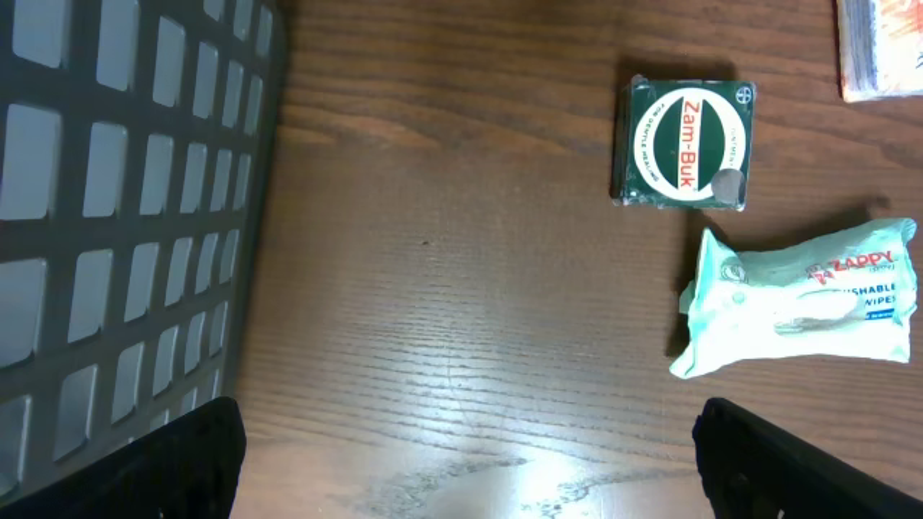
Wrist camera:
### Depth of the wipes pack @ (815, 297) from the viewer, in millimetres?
It's about 224 mm away.

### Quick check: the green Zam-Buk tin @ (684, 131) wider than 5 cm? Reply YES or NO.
YES

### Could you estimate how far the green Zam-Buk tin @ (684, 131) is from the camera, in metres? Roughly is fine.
I'd say 0.23 m.

